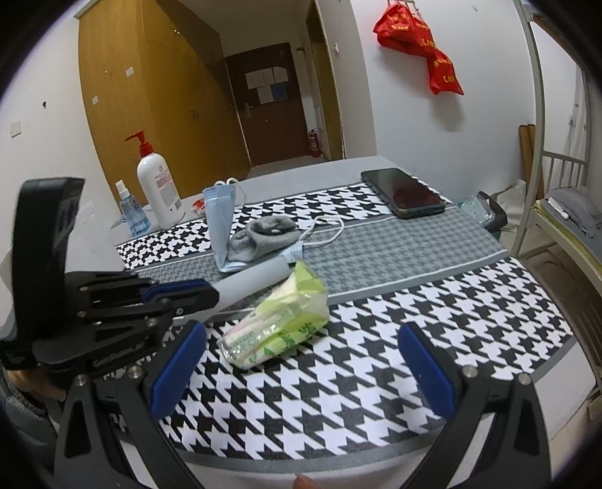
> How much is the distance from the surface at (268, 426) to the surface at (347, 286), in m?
0.131 m
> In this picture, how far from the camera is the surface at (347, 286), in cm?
19.9 cm
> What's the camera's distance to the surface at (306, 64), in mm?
2516 mm
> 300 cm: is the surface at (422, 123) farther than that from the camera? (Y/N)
N
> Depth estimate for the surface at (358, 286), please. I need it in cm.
19.7 cm
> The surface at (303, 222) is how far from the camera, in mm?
303 mm
